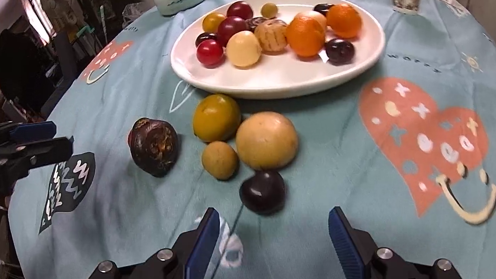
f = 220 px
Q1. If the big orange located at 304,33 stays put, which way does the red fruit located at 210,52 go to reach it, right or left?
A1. right

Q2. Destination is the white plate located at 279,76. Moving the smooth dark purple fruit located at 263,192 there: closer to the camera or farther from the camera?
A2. farther

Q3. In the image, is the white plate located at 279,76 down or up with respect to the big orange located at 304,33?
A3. down

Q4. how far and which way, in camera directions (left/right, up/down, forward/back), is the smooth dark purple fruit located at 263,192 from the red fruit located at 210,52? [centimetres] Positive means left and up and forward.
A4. [-6.4, -13.8, -7.6]

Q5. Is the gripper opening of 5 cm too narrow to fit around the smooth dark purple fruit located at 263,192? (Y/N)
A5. N

